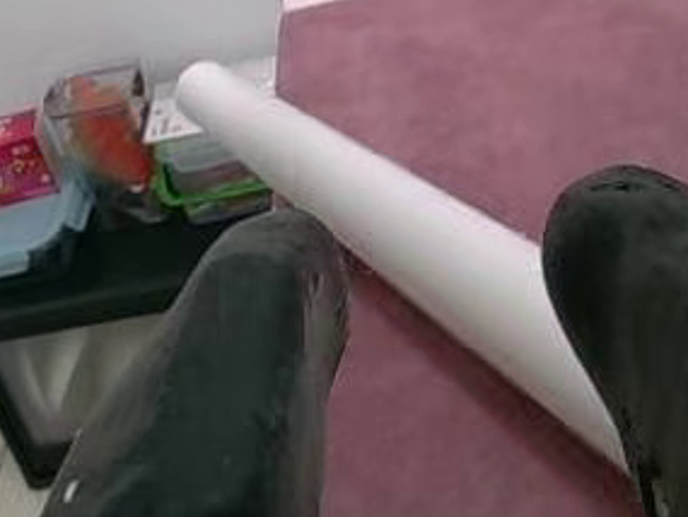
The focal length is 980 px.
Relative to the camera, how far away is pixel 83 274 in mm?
928

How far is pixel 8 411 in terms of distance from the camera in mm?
970

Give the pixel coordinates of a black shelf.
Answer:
[85, 276]

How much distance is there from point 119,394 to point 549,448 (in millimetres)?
204

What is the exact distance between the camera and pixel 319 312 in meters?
0.087

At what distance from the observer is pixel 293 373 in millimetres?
71

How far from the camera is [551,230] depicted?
100 millimetres

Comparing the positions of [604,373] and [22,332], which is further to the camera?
[22,332]

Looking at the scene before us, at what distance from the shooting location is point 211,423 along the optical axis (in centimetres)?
6.5

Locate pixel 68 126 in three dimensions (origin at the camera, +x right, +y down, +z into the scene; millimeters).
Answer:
(-262, -126, 925)

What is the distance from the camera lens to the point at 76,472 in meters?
0.065

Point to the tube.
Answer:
[399,250]

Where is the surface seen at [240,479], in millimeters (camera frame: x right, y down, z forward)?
(-6, 14, 63)

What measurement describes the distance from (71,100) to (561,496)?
0.790m

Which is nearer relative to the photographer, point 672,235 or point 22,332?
point 672,235

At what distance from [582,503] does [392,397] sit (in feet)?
0.201

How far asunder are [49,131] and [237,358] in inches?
36.01

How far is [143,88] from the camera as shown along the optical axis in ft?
3.161
